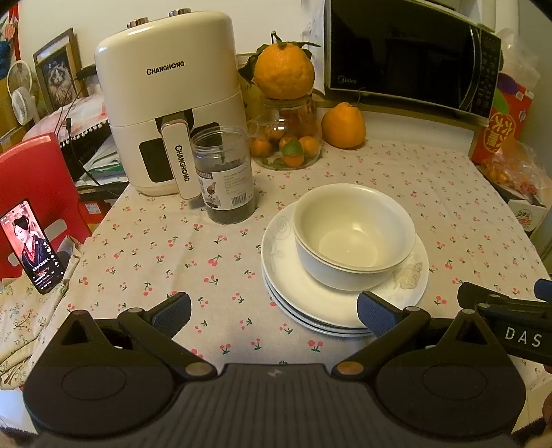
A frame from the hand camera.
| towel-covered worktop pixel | Not in this picture |
| estimated depth of the point at x=270, y=51 (mm) | 317 |
| farther of the point at x=273, y=134 and the dark jar | point at x=273, y=134 |
| cream air fryer pixel | x=169, y=103 |
| which nearer the point at x=267, y=232 or the point at x=262, y=232 | point at x=267, y=232 |
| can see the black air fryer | No |
